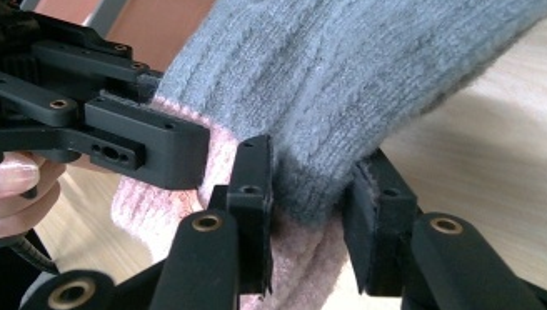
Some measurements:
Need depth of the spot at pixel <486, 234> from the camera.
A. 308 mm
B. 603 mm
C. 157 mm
C
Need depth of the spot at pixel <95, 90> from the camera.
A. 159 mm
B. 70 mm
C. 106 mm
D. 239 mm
A
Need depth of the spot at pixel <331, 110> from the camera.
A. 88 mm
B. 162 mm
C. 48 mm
A
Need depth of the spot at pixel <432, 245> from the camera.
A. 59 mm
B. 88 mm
A
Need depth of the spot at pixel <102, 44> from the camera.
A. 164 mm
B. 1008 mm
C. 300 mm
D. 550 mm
A
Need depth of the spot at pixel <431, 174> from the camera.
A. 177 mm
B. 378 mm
A
